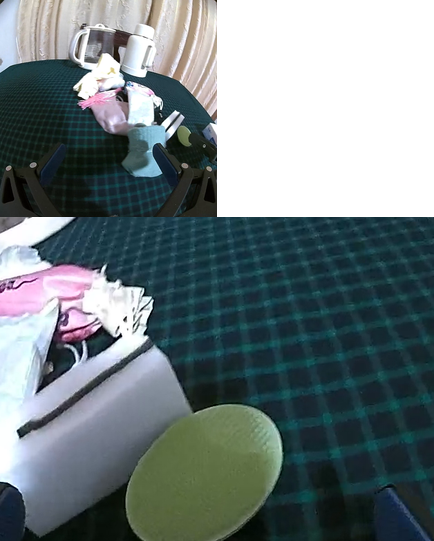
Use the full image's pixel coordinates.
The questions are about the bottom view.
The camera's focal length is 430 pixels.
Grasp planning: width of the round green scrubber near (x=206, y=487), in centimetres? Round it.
6 cm

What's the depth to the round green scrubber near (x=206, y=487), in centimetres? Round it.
14 cm

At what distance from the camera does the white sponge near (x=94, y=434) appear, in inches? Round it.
6 in

